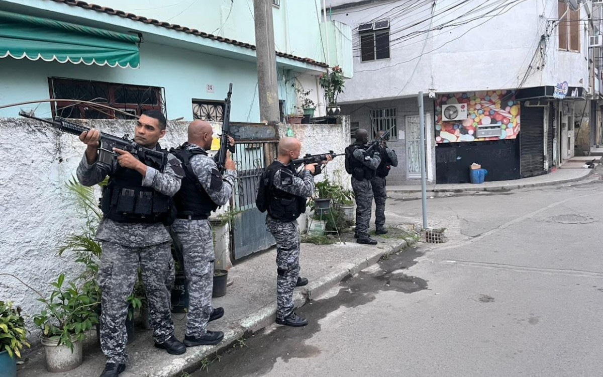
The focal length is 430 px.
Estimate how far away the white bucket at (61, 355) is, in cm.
324.2
